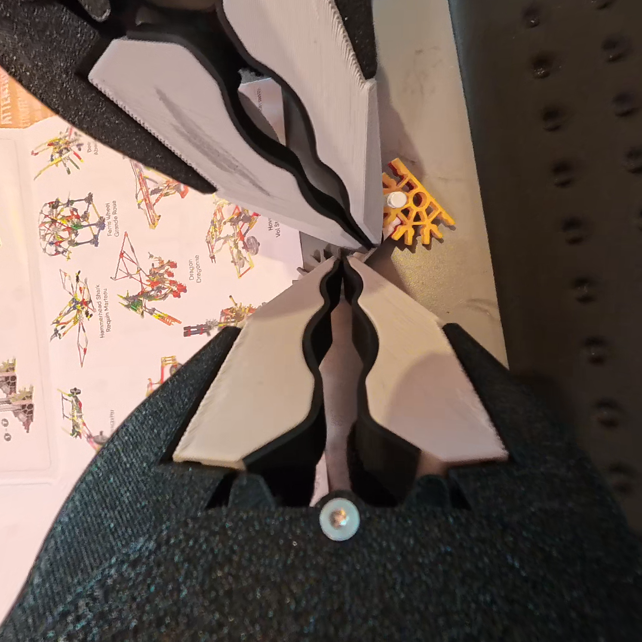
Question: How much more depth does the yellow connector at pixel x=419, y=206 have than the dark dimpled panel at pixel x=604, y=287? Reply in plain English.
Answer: 1.3 inches more distance.

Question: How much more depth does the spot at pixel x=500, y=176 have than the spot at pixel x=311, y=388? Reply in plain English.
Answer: 2.1 inches more distance.

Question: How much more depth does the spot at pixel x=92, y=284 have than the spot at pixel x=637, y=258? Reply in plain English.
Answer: 3.0 inches more distance.

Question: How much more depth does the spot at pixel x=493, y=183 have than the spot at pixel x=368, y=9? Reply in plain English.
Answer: 2.2 inches more distance.

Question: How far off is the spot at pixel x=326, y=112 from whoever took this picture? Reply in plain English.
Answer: Depth: 3.8 inches.

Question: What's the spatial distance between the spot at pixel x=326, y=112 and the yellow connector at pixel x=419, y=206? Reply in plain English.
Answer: That's roughly 2.6 inches.

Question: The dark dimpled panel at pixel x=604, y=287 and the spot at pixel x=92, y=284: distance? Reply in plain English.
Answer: The distance is about 9.0 inches.

